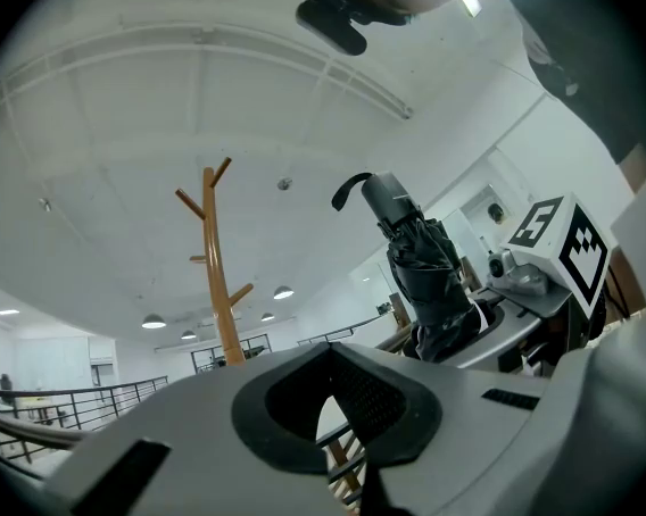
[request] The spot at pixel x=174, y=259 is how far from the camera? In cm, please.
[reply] 313.2
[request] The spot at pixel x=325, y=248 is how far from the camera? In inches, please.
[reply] 168.0
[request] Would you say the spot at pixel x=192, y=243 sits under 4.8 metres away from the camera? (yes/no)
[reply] Yes
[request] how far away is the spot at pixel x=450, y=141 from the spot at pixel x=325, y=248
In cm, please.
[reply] 333.9
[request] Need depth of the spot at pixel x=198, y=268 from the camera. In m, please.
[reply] 3.705
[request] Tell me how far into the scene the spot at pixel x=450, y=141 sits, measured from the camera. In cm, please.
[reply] 182.9
